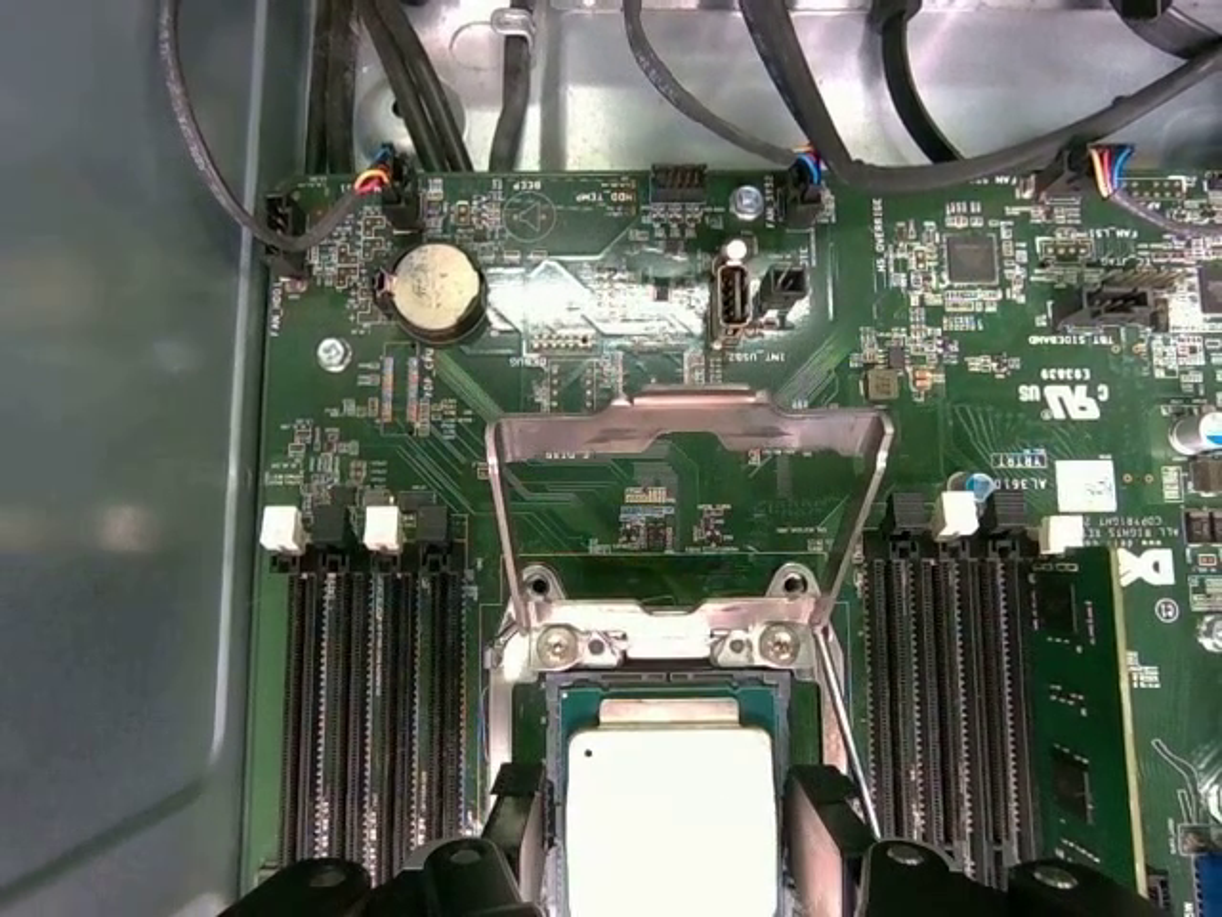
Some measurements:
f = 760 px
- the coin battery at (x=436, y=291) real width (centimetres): 2.4
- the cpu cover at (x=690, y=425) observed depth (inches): 6.7
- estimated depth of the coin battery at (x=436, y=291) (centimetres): 16.8
